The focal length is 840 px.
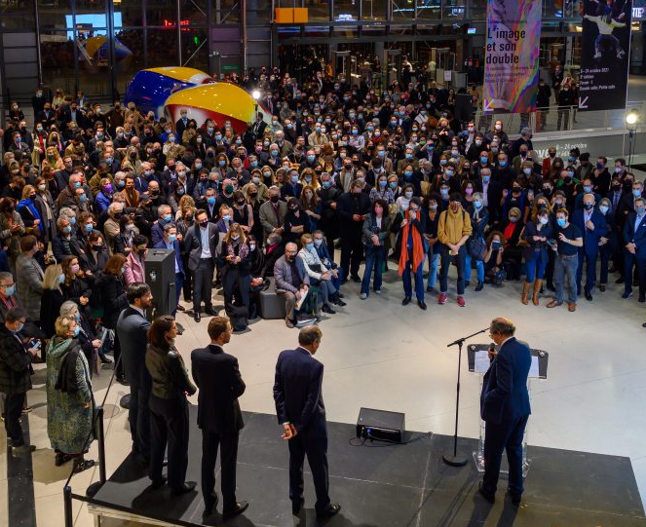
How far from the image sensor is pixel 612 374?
32.1ft

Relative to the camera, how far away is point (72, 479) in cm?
746

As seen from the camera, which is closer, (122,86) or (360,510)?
(360,510)

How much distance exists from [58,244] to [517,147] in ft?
32.5

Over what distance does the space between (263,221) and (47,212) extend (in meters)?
3.08

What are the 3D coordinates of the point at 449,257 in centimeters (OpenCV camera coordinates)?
(182, -9, 1214)

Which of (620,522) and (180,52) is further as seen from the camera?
(180,52)

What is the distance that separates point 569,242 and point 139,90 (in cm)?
1377

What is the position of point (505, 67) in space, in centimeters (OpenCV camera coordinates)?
(321, -346, 1480)

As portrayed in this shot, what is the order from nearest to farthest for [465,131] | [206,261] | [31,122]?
[206,261]
[465,131]
[31,122]

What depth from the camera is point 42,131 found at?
1824 centimetres

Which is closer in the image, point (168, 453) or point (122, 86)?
point (168, 453)

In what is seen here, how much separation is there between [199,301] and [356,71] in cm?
2186

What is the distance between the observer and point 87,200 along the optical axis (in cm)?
1202

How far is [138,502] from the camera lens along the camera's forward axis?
21.7 feet

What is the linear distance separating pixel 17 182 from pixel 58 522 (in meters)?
6.73

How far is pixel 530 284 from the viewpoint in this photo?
12.1 metres

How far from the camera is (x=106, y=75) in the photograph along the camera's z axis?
92.7 feet

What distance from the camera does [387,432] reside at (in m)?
7.51

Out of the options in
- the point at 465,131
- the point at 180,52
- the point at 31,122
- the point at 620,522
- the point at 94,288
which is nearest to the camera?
the point at 620,522

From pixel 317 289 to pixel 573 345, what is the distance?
11.1 ft

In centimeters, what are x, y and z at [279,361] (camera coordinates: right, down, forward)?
(-32, 72, 615)

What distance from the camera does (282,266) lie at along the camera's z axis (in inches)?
438
